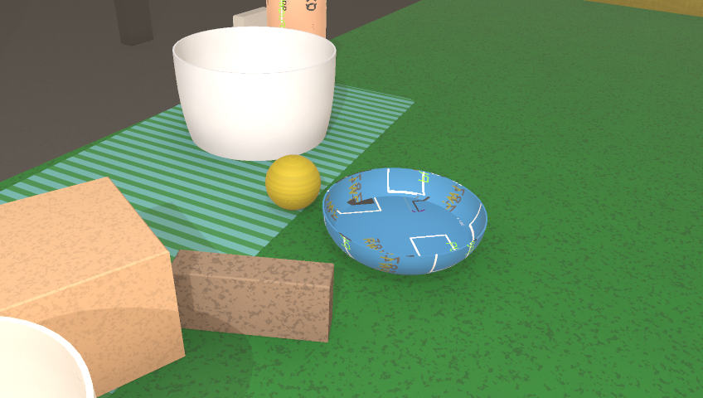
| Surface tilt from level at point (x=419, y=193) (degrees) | 54 |
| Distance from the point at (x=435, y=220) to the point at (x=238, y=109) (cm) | 19.0 |
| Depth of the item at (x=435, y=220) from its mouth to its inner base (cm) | 2.1 |
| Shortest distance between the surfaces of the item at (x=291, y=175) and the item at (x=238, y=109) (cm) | 5.4 |
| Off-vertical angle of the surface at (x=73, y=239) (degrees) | 90 |
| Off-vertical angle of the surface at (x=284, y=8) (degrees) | 0 |
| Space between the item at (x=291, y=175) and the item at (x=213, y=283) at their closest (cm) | 10.0 |
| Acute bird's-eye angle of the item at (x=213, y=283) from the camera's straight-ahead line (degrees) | 87 |
